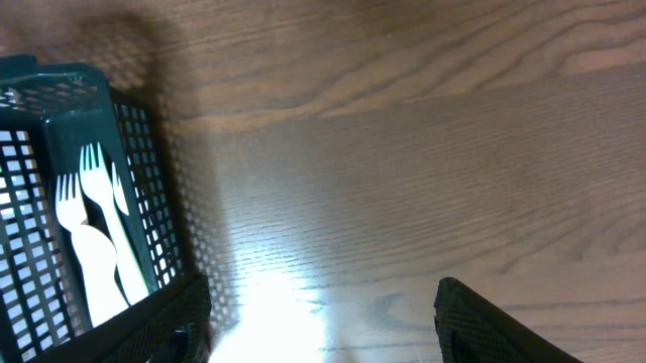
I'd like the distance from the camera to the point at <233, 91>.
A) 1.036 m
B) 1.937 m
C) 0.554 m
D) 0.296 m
D
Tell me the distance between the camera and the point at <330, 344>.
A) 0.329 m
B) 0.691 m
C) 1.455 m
A
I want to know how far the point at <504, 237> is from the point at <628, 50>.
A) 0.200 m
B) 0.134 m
A
